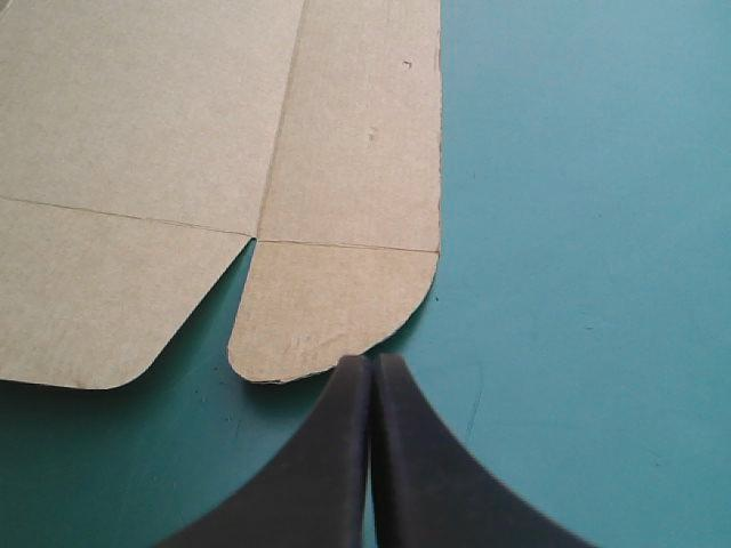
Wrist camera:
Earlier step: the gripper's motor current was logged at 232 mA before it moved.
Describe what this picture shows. A piece of brown cardboard with creases and rounded flaps lies on a teal surface, with a dark pointed gripper at the bottom of the view.
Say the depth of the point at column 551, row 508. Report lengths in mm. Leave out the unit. 224
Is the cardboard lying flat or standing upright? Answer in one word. Flat
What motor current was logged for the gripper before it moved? 232 mA
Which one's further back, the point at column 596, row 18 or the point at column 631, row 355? point at column 596, row 18
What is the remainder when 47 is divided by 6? The remainder is 5.
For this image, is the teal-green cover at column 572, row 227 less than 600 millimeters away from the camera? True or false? True
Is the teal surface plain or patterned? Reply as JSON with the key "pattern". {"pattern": "plain"}
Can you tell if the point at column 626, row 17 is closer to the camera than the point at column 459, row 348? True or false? False
